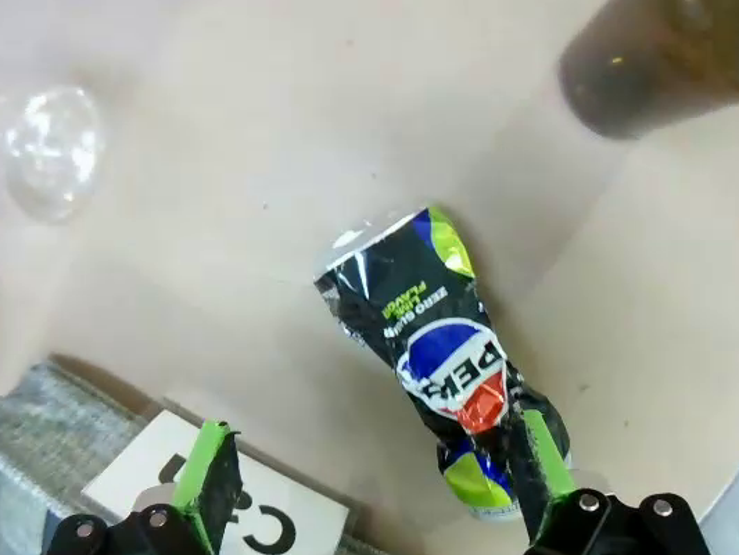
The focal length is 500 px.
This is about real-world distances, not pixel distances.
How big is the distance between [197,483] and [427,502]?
16.9cm

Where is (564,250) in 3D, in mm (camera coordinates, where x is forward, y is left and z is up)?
(220, -90, 13)

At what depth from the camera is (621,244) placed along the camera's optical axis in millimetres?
217

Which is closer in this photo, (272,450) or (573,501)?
(573,501)

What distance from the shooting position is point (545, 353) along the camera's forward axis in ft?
0.745

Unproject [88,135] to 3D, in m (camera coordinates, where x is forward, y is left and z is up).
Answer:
(0.233, 0.150, 0.077)

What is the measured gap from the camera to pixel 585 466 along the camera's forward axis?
0.232 meters

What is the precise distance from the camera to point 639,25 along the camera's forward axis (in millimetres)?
126

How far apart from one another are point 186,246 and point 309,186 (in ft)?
0.224

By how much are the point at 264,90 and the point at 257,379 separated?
0.140m

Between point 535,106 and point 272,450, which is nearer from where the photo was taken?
point 535,106

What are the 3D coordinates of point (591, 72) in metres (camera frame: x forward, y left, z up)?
(0.181, -0.091, 0.084)

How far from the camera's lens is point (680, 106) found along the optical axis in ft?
0.452

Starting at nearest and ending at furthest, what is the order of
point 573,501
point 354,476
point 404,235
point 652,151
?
point 573,501
point 404,235
point 652,151
point 354,476

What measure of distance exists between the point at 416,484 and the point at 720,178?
0.220m

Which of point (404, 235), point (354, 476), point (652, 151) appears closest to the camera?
point (404, 235)

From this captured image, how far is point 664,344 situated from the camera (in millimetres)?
221

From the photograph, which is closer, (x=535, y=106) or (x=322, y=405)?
(x=535, y=106)

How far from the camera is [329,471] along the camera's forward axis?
0.803ft

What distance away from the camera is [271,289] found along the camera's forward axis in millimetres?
235

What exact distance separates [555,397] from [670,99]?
0.488ft

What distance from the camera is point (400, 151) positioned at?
0.726ft

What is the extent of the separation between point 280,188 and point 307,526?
16.2cm
